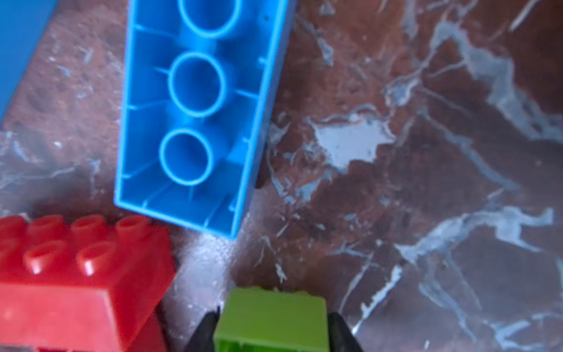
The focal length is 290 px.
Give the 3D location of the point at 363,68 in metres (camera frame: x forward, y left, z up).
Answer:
(0.077, -0.022, 0.027)

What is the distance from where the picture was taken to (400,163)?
0.278ft

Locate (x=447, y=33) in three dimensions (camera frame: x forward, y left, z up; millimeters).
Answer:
(73, -42, 34)

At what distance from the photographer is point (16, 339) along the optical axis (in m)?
0.08

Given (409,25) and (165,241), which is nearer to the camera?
(409,25)

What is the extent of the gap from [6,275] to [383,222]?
4.27 inches

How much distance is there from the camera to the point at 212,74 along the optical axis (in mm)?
68

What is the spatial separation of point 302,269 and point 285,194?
0.085ft

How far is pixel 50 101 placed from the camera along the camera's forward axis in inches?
3.50

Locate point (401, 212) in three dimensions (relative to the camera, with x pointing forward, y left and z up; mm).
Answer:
(89, -36, -10)

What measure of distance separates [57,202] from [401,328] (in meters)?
0.13

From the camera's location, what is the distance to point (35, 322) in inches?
3.00

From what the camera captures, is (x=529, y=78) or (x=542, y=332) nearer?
(x=529, y=78)

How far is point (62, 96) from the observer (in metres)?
0.09

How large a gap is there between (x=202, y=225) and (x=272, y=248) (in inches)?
1.34

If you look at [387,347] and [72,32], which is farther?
[387,347]

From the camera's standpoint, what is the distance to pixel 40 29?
0.08 metres

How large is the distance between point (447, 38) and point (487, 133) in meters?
0.03

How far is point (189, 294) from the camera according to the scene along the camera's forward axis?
0.353ft

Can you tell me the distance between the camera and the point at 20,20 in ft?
0.24
